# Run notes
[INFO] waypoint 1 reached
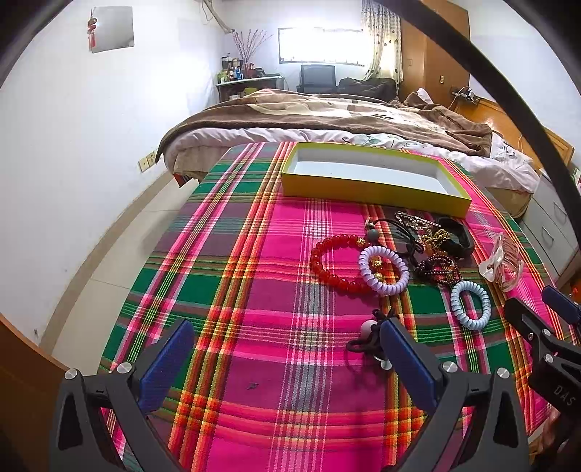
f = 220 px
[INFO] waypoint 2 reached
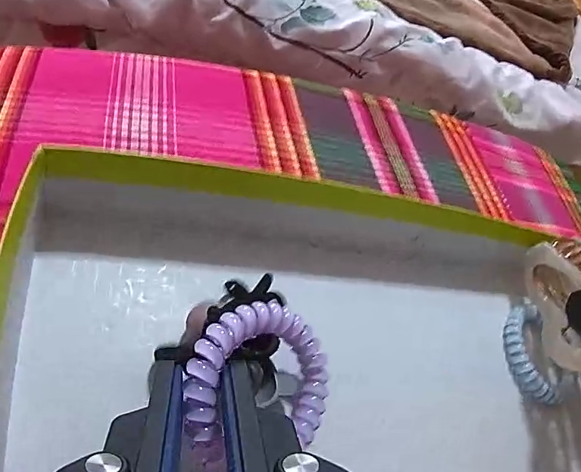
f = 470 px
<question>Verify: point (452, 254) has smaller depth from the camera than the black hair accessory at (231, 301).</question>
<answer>no</answer>
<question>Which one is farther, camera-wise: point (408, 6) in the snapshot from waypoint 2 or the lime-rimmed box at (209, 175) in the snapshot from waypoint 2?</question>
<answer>point (408, 6) in the snapshot from waypoint 2</answer>
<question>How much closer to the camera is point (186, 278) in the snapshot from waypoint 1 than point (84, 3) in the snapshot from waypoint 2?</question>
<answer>20cm</answer>
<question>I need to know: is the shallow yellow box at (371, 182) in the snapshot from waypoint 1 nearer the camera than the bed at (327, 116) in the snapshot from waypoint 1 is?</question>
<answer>yes</answer>
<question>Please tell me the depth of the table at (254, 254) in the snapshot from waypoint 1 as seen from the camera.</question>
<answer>22cm</answer>
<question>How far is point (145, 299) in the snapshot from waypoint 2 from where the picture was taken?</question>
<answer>15cm</answer>
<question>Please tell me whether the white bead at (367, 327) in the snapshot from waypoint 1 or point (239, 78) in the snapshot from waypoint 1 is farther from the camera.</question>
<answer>point (239, 78) in the snapshot from waypoint 1</answer>
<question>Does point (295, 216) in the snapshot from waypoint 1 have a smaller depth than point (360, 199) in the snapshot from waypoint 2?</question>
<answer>no</answer>
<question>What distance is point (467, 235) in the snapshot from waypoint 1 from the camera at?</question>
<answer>21cm</answer>
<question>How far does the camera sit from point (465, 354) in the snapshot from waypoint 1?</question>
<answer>13cm</answer>
